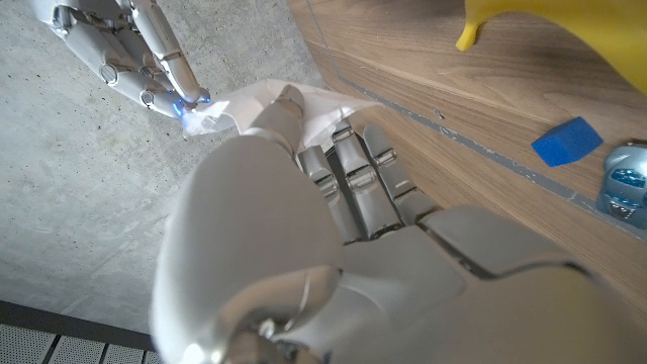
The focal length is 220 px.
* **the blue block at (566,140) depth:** 18 centimeters
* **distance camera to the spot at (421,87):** 35 centimeters
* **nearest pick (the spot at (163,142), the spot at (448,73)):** the spot at (448,73)
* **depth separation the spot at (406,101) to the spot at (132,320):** 78 centimeters
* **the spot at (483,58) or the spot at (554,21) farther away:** the spot at (483,58)
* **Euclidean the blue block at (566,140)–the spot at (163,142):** 101 centimeters
